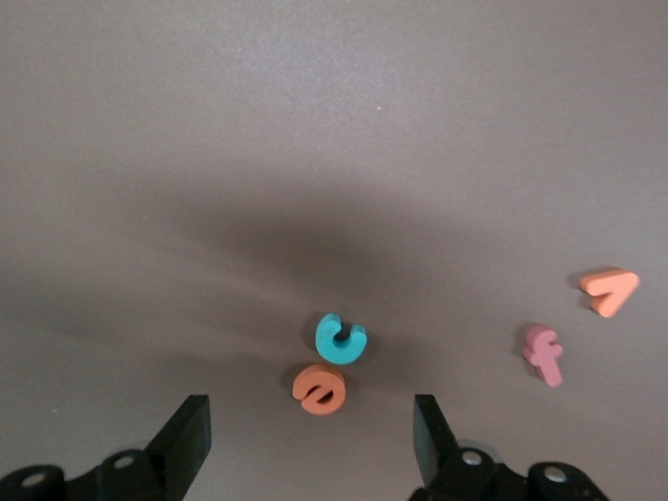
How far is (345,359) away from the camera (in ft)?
0.661

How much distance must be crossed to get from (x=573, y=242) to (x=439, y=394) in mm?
103

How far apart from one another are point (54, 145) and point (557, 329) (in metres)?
0.256

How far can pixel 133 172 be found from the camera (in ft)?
0.599

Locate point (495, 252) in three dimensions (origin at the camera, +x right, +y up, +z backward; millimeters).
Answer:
(79, -1, -197)

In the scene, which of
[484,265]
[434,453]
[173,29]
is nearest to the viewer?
[434,453]

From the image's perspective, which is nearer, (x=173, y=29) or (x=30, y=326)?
(x=173, y=29)

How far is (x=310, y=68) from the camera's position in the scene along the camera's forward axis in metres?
0.174

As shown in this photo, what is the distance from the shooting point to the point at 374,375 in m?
0.212

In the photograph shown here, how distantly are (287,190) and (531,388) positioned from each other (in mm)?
167

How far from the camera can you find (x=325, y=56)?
0.173m

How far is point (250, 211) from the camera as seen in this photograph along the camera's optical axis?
0.619 feet

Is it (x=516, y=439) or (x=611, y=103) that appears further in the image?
(x=516, y=439)

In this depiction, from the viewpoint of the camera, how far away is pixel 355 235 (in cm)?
19.3

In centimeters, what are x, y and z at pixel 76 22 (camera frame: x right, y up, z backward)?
(-10.6, 9.3, -16.7)

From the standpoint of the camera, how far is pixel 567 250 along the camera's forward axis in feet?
0.651

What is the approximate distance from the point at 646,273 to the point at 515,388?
0.088 metres
